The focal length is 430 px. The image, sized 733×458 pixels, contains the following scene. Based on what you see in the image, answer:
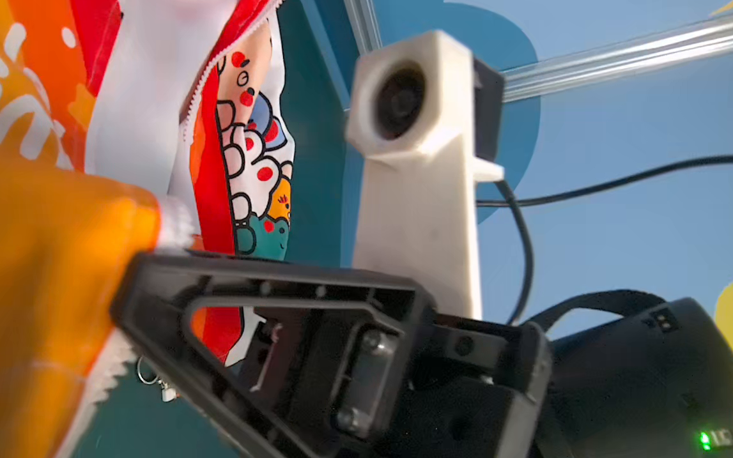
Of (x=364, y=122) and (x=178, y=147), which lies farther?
(x=178, y=147)

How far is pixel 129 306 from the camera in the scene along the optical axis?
0.073 m

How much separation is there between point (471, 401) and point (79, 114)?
202mm

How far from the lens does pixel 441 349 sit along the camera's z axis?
12.9cm

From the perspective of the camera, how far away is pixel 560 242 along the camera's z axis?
0.729 metres

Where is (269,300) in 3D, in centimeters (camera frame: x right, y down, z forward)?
(-2.3, 1.6, 9.6)

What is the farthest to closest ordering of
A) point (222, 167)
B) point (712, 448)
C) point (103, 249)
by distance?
point (222, 167), point (712, 448), point (103, 249)

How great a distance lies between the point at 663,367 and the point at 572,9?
2.185ft

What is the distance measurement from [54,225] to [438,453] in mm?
102

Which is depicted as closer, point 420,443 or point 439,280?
point 420,443

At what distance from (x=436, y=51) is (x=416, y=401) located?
0.310 feet

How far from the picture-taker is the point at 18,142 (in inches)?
5.77

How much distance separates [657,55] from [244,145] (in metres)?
0.675

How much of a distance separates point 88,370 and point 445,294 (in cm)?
11.1

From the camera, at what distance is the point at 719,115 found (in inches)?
29.30

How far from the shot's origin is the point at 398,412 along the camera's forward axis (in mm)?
117

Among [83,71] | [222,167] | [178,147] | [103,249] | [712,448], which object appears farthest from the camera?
[222,167]

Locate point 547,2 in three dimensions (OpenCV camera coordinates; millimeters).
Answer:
(228, -273, 712)

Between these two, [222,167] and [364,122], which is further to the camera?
[222,167]

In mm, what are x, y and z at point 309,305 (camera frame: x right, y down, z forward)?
(-14, 18, 103)

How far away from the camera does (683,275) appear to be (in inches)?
26.82

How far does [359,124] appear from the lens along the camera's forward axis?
0.156 metres

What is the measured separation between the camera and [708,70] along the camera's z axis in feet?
2.520
